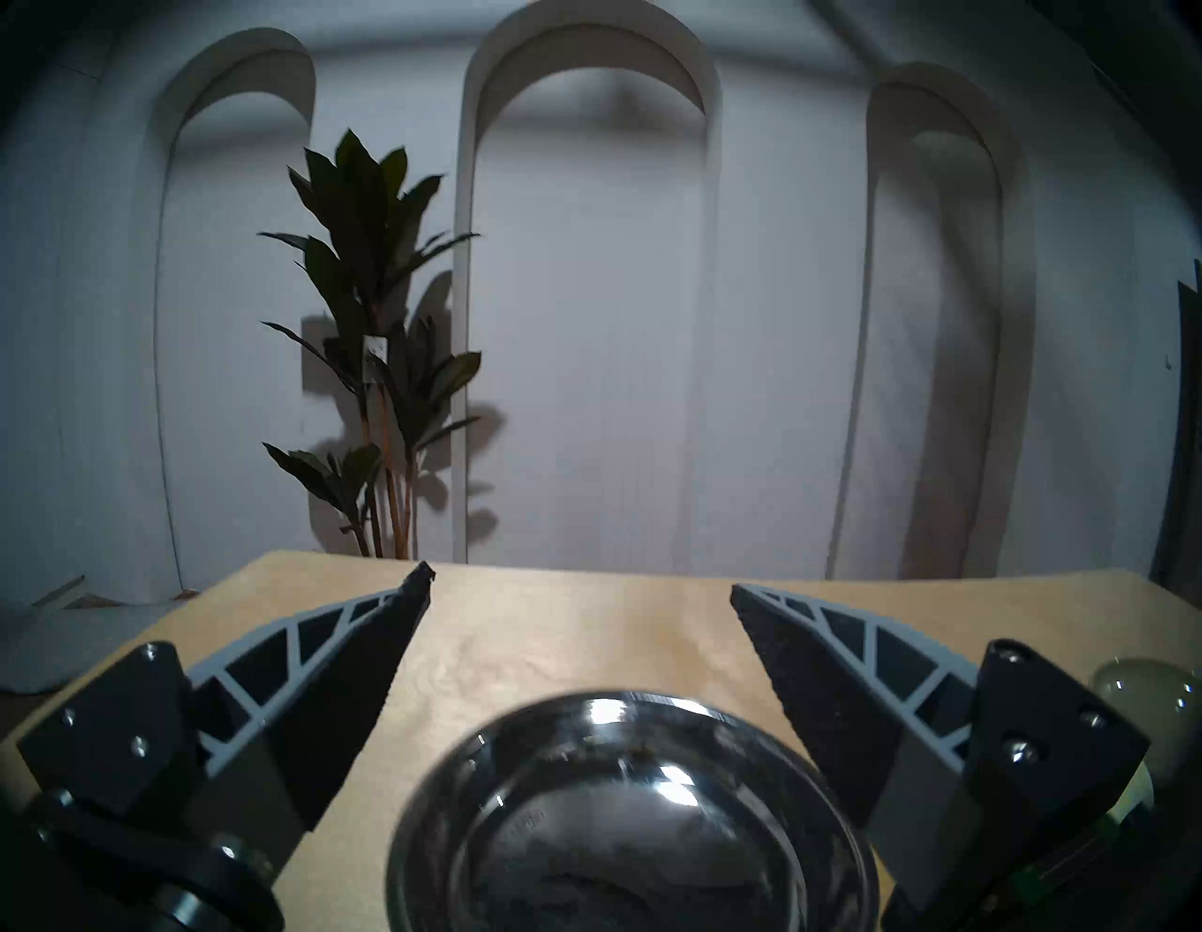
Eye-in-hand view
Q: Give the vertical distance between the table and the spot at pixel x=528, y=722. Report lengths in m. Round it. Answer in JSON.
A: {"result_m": 0.04}
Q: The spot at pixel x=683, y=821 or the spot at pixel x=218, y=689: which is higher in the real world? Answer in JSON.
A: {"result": "spot at pixel x=218, y=689"}
